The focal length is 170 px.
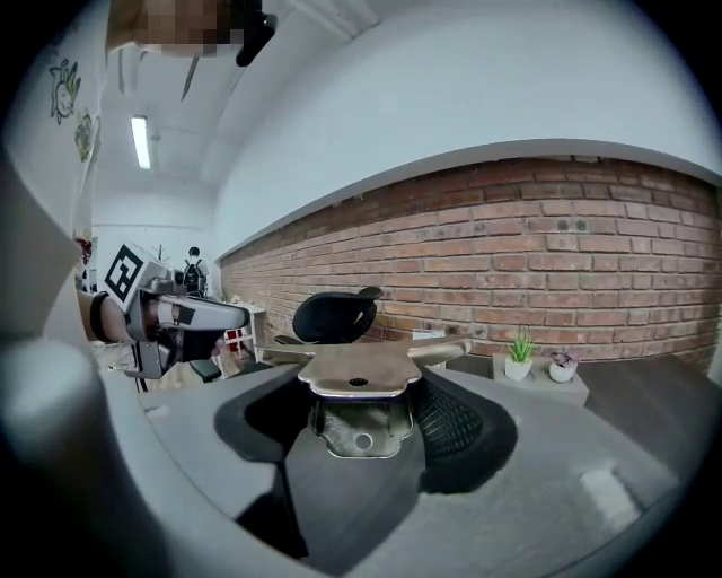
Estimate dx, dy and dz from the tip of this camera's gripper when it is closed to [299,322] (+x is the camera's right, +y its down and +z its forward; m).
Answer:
(-0.144, 0.040, 0.292)

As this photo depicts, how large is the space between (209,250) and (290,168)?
296.7 centimetres

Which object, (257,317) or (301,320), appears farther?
(257,317)

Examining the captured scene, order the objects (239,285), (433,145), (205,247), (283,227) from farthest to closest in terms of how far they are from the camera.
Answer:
(205,247) → (239,285) → (283,227) → (433,145)

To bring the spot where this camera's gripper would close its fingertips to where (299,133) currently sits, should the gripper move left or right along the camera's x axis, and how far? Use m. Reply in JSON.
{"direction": "left", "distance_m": 0.379}

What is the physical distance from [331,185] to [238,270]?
1.95m

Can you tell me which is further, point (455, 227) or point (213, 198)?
point (213, 198)

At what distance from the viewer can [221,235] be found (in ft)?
6.92

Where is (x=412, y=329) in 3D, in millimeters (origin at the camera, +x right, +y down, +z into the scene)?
(202, 179, 657)

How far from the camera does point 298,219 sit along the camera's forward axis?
106.5cm

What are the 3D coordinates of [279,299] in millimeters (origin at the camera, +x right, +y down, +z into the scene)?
(-649, 121, 1271)

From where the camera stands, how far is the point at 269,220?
106.2cm

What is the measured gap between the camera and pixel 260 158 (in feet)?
3.95

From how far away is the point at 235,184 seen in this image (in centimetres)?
169.9

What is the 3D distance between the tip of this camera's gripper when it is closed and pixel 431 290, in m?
0.57

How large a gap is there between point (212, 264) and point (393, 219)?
3544mm

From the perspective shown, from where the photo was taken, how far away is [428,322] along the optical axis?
24.35 inches

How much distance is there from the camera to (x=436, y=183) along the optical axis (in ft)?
1.83

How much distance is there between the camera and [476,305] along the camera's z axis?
0.51 meters

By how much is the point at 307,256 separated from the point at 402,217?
628mm

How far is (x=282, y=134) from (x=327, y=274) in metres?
1.12

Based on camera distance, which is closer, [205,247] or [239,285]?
[239,285]

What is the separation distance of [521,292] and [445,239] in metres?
0.31

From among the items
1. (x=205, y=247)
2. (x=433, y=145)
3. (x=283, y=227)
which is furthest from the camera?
(x=205, y=247)

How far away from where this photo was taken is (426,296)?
24.32 inches

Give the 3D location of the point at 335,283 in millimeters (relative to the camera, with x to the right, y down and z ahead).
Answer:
(-137, -2, 894)

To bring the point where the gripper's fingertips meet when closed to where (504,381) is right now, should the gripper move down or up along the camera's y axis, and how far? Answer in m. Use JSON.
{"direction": "down", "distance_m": 0.169}
